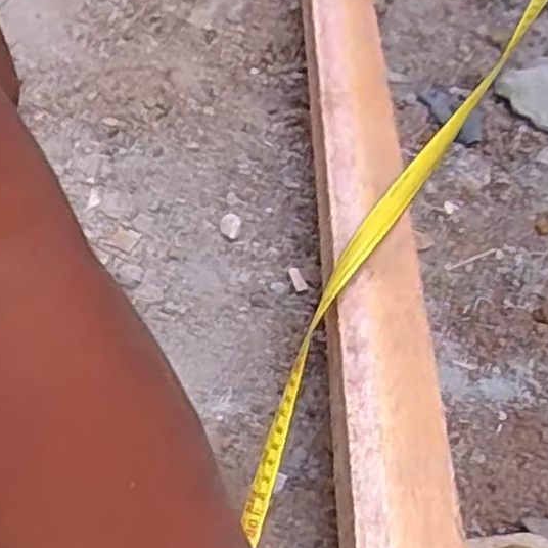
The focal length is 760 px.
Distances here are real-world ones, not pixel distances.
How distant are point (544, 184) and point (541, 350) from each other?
0.595 feet

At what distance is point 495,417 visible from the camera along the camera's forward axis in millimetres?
526

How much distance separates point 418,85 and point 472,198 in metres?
0.148

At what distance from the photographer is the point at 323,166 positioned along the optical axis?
1.845 feet

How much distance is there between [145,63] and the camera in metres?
0.744

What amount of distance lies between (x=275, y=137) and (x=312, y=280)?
0.170m

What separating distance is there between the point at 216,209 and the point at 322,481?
0.250 meters

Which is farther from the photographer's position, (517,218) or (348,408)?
(517,218)

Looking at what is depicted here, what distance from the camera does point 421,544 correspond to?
14.59 inches

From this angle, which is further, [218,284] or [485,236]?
[485,236]

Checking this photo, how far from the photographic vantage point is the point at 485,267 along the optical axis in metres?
0.619

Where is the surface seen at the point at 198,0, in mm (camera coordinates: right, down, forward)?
(-81, -282, 822)

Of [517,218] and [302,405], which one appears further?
[517,218]

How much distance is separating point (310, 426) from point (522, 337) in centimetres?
17.9

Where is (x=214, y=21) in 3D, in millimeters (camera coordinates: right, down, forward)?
(-62, -250, 791)

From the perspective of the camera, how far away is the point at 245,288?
579 millimetres

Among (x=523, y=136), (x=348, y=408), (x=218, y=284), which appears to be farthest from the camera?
(x=523, y=136)

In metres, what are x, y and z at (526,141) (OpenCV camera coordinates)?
(0.222, -0.115, 0.713)

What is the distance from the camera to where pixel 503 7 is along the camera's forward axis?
32.37 inches

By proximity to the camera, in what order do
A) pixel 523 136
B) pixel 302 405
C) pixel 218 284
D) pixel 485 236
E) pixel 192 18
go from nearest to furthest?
pixel 302 405, pixel 218 284, pixel 485 236, pixel 523 136, pixel 192 18

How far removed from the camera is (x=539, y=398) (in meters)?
0.538

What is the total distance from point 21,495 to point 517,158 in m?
0.614

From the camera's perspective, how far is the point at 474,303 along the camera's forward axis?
597 millimetres
